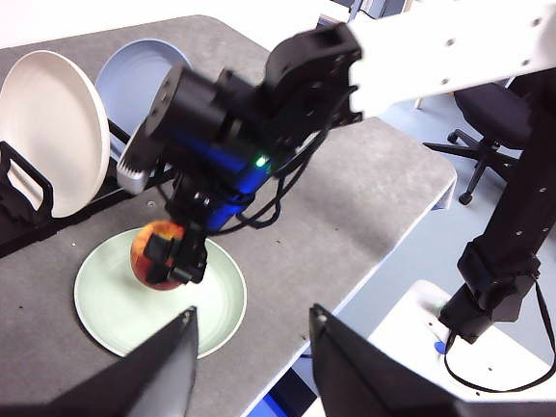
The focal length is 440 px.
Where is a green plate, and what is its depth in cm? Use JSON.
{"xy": [114, 303], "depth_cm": 51.7}
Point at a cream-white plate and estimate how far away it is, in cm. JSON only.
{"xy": [53, 130], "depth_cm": 57.0}
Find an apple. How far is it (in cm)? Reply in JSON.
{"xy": [140, 254], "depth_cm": 46.9}
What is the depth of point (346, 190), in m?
0.79
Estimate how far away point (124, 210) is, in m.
0.64
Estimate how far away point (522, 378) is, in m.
0.60
